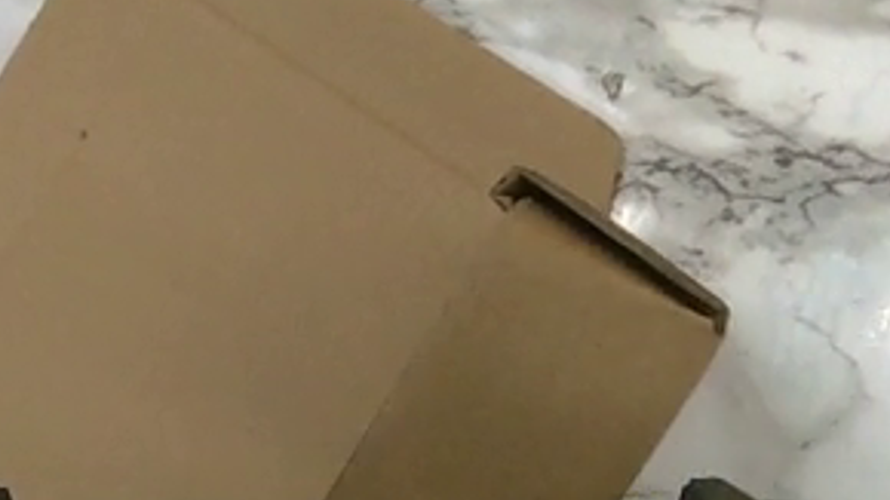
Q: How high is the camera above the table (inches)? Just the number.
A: 11
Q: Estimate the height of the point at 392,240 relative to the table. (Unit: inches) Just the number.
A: 0
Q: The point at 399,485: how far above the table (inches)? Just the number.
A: 5
